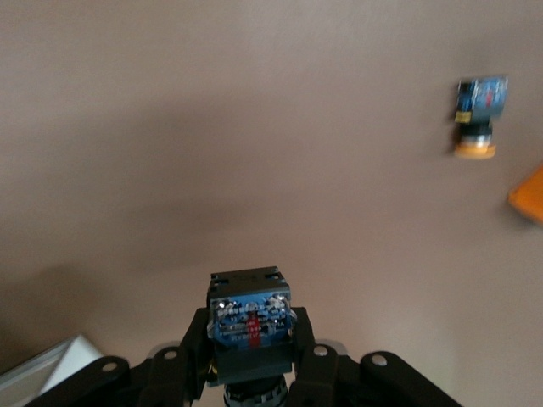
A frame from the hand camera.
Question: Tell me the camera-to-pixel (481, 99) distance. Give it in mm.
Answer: The camera is separated from pixel (481, 99) by 324 mm.

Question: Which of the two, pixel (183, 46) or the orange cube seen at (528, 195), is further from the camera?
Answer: In this photo, of pixel (183, 46) and the orange cube seen at (528, 195), the more distant one is the orange cube seen at (528, 195).

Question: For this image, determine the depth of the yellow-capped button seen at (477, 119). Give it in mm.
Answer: The depth of the yellow-capped button seen at (477, 119) is 336 mm.

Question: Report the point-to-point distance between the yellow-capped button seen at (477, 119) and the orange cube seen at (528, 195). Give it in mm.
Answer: Straight-line distance, the yellow-capped button seen at (477, 119) to the orange cube seen at (528, 195): 124 mm.

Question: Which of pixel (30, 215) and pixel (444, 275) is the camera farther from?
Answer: Of the pair pixel (30, 215) and pixel (444, 275), the one farther out is pixel (444, 275).

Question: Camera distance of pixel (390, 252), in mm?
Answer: The camera is separated from pixel (390, 252) by 419 mm.

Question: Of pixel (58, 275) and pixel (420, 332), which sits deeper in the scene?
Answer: In this photo, of pixel (58, 275) and pixel (420, 332), the more distant one is pixel (420, 332).

